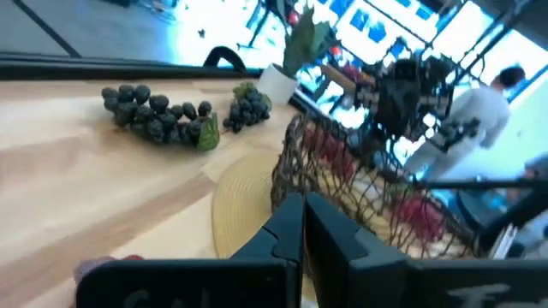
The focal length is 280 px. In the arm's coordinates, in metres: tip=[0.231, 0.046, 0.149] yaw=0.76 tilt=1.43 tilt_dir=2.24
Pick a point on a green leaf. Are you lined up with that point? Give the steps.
Green leaf: at (210, 135)
Going straight down, the gripper lands: below the image
Gap right in the image ≈ -0.035 m
Gap up in the image ≈ 0.247 m
Image right, in the arm's axes = (cos(yaw), sin(yaw)) = (cos(0.76), sin(0.76)) = (0.725, 0.689)
Image up, in the arm's axes = (-sin(yaw), cos(yaw)) = (-0.689, 0.725)
Move = gap right · image right + gap up · image up = -0.035 · (0.725, 0.689) + 0.247 · (-0.689, 0.725) = (-0.196, 0.155) m
New position = tip + move = (0.231, 0.046) + (-0.196, 0.155) = (0.035, 0.201) m
Length of the move = √((-0.196)² + 0.155²) = 0.250 m
Lined up (within 0.02 m)? 0.250 ≥ 0.02, so no
